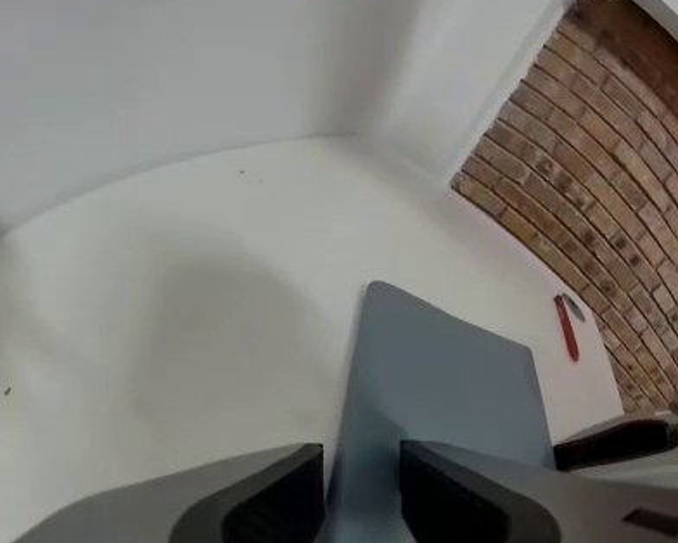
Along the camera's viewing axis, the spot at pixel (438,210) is 35.1 cm out.
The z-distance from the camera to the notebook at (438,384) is 12.3 cm.
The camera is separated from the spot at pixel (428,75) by 49.7 cm.
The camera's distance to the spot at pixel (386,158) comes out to 43.0 cm.
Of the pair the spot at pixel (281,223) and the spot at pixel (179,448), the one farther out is the spot at pixel (281,223).
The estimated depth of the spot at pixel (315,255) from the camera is 18.2 cm.
